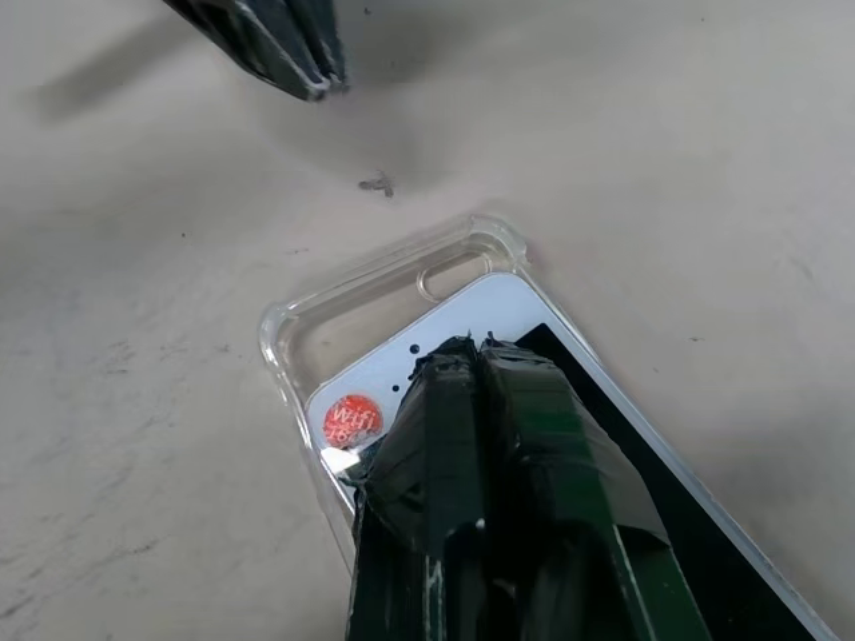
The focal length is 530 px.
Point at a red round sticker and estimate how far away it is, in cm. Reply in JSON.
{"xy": [354, 419], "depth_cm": 10.4}
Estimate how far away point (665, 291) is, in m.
0.115
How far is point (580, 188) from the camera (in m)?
0.123
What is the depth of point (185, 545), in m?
0.104
